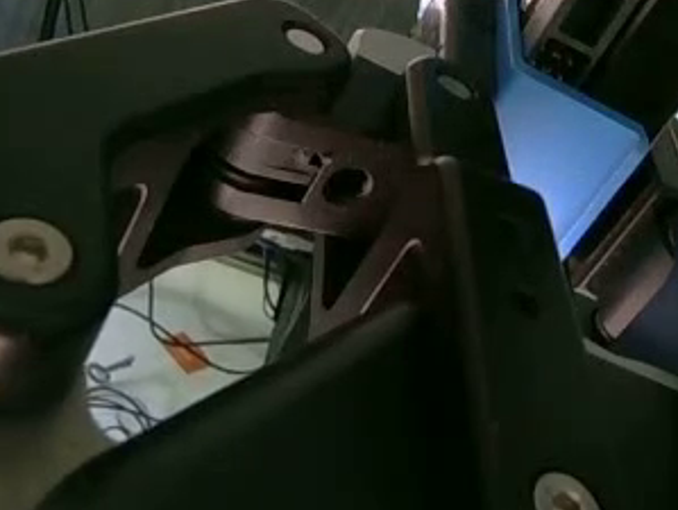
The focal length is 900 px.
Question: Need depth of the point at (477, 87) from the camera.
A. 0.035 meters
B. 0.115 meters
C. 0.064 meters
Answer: B.

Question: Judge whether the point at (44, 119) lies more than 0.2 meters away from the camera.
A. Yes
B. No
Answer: B.

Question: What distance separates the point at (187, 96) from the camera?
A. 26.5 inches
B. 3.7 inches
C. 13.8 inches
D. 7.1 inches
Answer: B.

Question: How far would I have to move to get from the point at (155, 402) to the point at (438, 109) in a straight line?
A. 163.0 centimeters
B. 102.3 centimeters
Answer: A.

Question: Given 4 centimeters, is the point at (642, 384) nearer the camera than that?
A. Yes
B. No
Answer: B.

